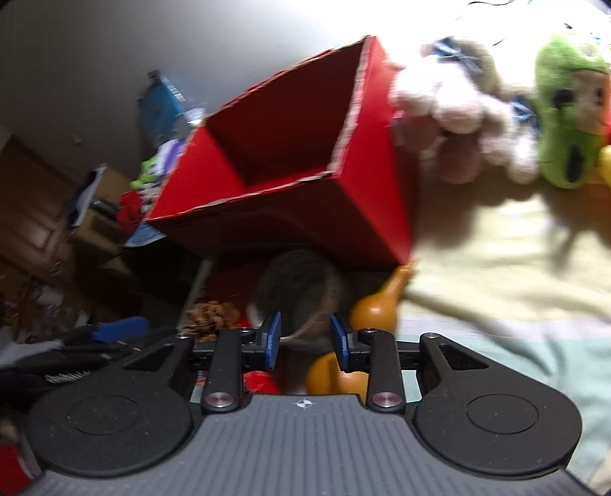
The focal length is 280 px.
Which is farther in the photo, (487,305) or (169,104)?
(169,104)

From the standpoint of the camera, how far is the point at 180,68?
0.591 meters

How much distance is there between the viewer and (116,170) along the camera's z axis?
947 millimetres

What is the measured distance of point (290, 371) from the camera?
24.5 centimetres

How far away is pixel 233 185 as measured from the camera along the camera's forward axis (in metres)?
0.401

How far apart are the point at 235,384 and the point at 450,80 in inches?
7.88

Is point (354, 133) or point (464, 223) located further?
point (464, 223)

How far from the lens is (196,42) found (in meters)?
0.530

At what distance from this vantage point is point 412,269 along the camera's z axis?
217 millimetres

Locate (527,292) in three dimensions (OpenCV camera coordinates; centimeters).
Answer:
(15.1, 3.0, 14.8)

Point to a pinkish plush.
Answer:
(459,126)

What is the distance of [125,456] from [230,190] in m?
0.393

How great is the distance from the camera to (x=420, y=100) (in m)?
0.153

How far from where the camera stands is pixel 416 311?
0.681ft

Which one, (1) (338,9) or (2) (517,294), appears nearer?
(2) (517,294)

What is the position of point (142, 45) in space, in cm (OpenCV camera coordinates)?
(-44.9, -55.1, 52.3)

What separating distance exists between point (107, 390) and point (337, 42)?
0.683 metres

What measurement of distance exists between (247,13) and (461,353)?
0.707 metres
